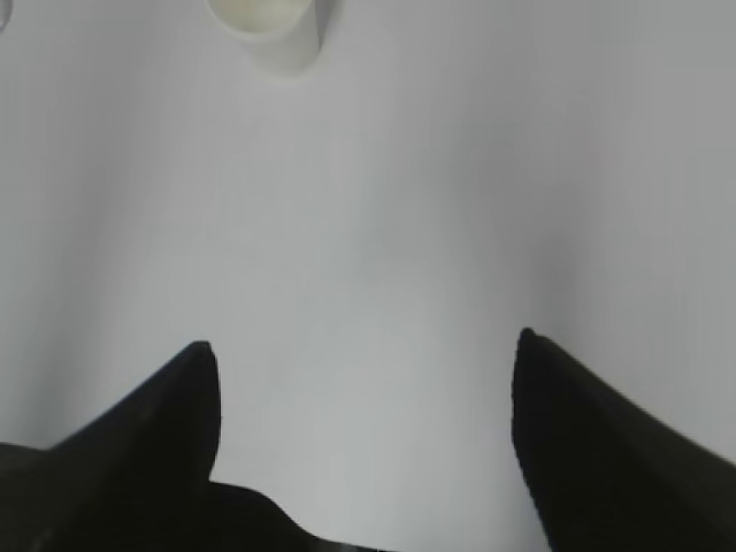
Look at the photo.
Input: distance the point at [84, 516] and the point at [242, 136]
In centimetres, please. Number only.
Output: 40.0
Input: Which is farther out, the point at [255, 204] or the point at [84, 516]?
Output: point at [255, 204]
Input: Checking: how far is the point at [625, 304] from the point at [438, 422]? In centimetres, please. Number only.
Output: 15.6
